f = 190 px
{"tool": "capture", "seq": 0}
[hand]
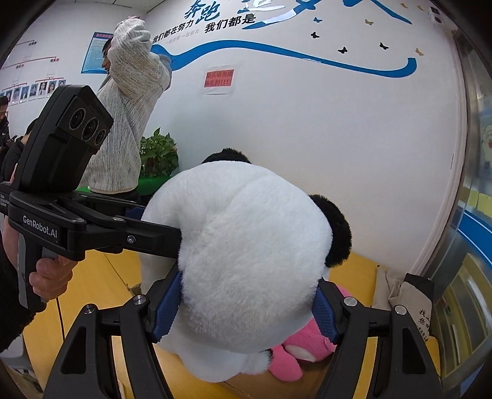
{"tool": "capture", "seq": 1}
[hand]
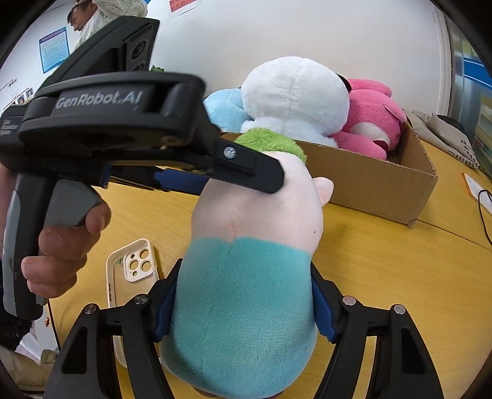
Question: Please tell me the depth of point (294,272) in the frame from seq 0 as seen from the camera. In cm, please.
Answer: 8.4

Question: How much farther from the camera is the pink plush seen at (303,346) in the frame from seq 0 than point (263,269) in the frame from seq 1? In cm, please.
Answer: 20.3

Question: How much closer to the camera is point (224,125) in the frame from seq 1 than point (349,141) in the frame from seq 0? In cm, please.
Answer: 42.4

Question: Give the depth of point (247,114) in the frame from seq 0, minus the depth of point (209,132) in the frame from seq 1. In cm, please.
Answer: 83.4

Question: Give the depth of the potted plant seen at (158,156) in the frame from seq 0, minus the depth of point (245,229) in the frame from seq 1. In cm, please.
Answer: 103.3

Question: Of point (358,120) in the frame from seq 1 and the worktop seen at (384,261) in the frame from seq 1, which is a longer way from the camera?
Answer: point (358,120) in the frame from seq 1

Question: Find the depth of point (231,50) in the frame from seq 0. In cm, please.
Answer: 83.1

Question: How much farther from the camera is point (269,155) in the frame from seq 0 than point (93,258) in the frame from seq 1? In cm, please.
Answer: 68.2

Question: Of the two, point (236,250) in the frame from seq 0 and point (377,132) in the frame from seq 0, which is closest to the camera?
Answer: point (236,250) in the frame from seq 0

